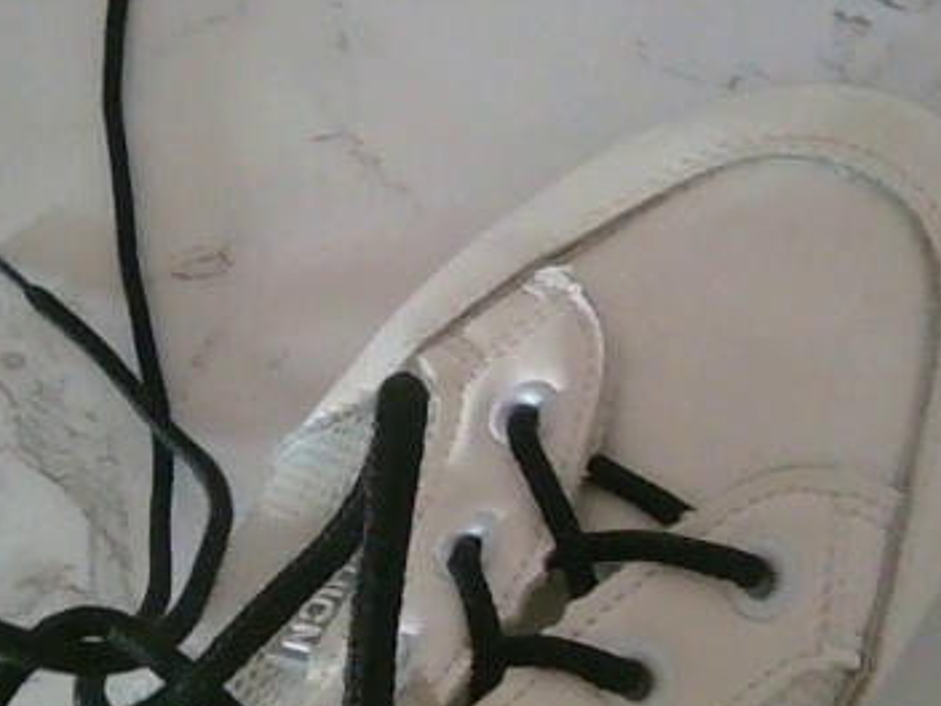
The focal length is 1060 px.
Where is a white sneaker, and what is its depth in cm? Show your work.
Position in the image: (757, 314)
Edges: (431, 281), (884, 673)
Apparent span = sqrt((884 - 431)^2 + (673 - 281)^2) = 599 px
Physical span: about 7.8 cm
Depth = focal length * physical span / apparent span = 1060 * 7.8 / 599 = 13.8 cm
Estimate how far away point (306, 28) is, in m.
0.23
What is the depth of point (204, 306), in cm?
21.2
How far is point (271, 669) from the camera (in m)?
0.12
